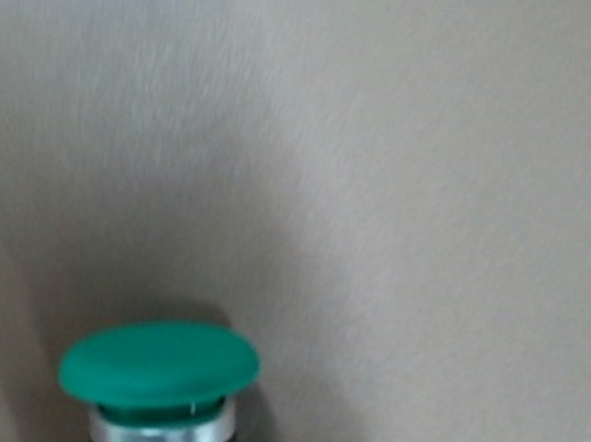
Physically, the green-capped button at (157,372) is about 4 centimeters in length.
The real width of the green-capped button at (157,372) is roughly 2 centimeters.
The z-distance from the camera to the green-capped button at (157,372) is 13 centimeters.
